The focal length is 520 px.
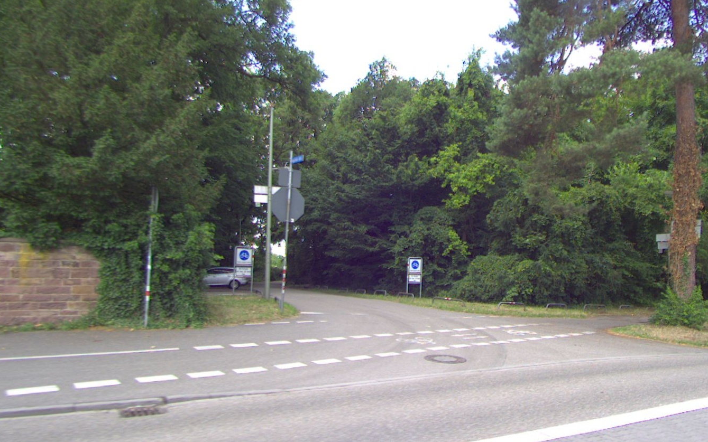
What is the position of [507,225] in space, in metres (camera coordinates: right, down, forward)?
(7.55, 0.23, 25.16)

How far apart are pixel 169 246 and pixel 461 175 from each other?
18.4 m

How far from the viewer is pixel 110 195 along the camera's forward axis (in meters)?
10.9

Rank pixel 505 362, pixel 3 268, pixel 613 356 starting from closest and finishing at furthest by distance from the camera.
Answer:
pixel 505 362, pixel 613 356, pixel 3 268

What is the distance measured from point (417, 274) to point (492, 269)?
13.0 feet

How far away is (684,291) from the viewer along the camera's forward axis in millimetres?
15696

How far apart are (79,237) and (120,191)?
2390 millimetres

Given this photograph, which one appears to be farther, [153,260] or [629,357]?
[153,260]

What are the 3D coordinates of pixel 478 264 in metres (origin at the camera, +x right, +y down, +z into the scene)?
(6.22, 2.07, 25.48)

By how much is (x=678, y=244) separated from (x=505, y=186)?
12.5 m

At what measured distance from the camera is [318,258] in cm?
4923

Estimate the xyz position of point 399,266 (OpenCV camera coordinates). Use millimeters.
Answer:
(2454, 2345, 27742)

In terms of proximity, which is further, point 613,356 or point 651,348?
point 651,348

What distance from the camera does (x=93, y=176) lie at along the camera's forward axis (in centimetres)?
1063

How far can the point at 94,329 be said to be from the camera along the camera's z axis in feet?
33.4

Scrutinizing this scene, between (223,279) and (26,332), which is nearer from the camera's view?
(26,332)

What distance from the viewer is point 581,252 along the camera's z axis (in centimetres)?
2426

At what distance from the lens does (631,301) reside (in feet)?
92.2

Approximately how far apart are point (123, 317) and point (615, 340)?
11386 millimetres

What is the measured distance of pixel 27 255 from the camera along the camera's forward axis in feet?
34.8

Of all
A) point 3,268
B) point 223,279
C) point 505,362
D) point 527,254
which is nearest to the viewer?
point 505,362

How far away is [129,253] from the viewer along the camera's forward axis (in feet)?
36.8

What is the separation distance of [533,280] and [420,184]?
33.4 feet
